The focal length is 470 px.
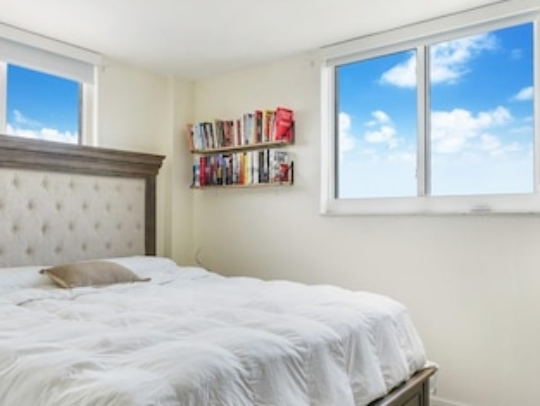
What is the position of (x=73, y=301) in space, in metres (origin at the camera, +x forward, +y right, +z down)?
(2.09, -0.94, 0.47)

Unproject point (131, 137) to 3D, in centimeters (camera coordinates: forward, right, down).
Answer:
(353, -108, -50)

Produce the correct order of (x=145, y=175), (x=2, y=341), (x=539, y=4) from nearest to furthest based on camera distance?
(x=2, y=341)
(x=539, y=4)
(x=145, y=175)

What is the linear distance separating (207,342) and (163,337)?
183 mm

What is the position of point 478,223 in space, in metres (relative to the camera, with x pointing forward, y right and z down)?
(2.82, 1.14, 0.13)

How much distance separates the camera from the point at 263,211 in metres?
3.61

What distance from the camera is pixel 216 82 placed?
391cm

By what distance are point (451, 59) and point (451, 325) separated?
5.22ft

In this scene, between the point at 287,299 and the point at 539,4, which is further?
the point at 539,4

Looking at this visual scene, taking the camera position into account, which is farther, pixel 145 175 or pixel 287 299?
pixel 145 175

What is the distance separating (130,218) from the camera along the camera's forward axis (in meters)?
3.37

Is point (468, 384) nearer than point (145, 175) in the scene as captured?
Yes

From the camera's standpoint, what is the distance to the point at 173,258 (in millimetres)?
3775

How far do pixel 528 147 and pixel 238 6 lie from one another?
177 centimetres

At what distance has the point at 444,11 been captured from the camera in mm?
2910

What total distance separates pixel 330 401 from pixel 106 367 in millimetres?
786

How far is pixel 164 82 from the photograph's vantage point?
3.87 metres

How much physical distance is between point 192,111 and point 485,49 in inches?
85.9

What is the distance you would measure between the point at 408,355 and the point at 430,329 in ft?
2.58

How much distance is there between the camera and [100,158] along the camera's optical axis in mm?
3158

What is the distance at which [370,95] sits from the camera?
3.37m

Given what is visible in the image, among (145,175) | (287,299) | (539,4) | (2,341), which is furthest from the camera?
(145,175)

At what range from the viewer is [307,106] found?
3.43 metres
